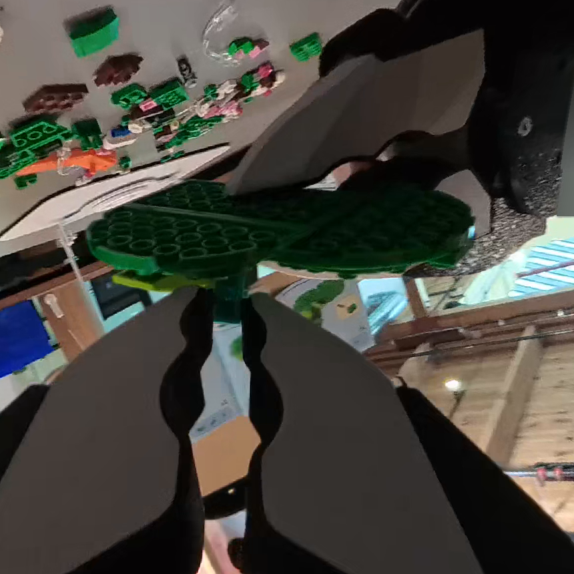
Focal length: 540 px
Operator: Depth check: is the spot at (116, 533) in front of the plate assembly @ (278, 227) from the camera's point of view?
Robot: Yes
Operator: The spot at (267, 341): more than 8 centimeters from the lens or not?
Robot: Yes
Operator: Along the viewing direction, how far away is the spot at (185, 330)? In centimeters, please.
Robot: 10.7 centimeters, roughly.
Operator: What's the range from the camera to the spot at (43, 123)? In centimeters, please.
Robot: Its depth is about 24.0 centimeters.
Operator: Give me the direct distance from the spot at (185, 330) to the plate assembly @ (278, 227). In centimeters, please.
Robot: It's about 4.1 centimeters.
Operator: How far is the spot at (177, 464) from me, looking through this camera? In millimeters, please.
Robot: Roughly 75 millimeters.
